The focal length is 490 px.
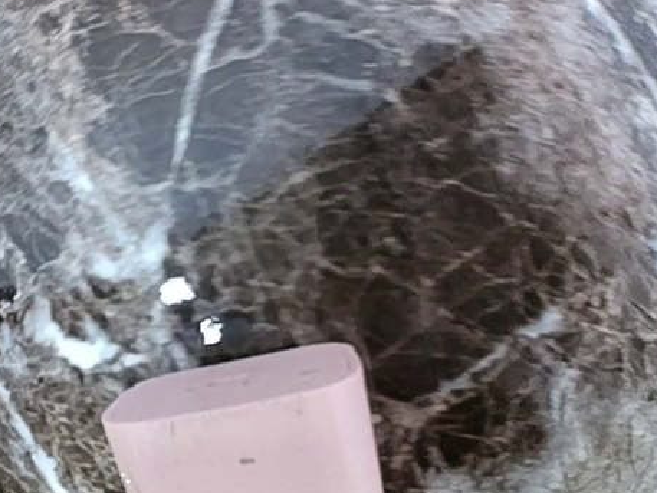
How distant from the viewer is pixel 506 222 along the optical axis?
91mm

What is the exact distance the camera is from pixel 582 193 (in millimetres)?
90

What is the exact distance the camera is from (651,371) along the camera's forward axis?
0.089m

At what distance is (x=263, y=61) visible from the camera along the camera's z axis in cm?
9.4

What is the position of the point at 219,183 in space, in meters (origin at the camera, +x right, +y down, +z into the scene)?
(-0.021, -0.013, 0.095)

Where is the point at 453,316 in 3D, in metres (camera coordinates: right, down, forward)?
(0.024, 0.013, 0.092)

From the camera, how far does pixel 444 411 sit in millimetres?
93

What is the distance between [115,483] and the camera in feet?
0.324

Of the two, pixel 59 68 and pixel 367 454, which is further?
pixel 59 68

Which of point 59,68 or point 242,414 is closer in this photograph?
point 242,414

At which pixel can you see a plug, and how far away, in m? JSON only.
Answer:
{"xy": [247, 480], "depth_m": 0.069}

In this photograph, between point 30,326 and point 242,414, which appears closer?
point 242,414

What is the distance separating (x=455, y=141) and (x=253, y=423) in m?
0.062

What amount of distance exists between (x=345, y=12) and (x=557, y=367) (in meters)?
0.082

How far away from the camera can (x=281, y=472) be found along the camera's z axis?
70mm

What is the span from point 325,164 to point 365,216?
12 millimetres

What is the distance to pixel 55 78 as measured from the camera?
9.7cm

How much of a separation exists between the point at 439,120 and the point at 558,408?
0.206ft
